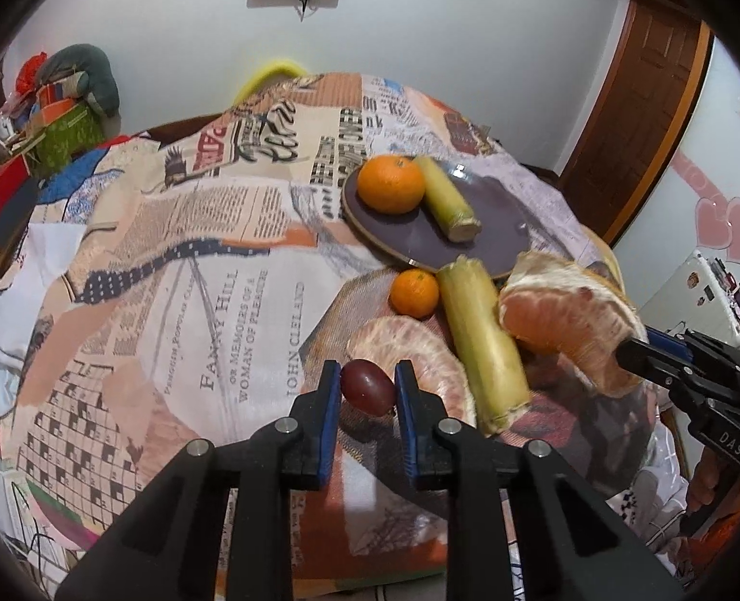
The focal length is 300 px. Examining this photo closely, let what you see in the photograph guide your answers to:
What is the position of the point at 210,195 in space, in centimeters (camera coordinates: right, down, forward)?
(-15.1, -9.8, 23.7)

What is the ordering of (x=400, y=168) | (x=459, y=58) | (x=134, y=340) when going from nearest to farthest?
(x=134, y=340) → (x=400, y=168) → (x=459, y=58)

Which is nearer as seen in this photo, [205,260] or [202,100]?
[205,260]

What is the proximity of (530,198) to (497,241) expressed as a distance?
0.598ft

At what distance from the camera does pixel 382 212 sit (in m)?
0.26

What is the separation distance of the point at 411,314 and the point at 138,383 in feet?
0.60

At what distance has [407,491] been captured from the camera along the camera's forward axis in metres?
0.12

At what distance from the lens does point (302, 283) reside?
0.646 feet

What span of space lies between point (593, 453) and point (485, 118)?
1.95m

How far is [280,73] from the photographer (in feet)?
3.41

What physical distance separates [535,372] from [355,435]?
0.13 meters

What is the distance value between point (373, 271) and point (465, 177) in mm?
191

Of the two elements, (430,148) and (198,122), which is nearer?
(430,148)

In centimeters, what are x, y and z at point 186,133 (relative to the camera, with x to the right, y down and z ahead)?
(-55.8, -50.3, 66.3)

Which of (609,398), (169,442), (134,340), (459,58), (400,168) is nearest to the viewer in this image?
(169,442)

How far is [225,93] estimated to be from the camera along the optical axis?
1.05 meters

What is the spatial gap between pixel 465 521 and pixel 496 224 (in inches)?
11.52

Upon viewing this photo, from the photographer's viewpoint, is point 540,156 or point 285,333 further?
point 540,156

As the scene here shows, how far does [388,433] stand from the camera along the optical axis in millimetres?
143

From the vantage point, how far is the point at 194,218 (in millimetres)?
219

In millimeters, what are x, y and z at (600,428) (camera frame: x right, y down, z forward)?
(170, 96, 153)

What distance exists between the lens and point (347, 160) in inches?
13.45

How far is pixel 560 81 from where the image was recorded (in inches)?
49.89
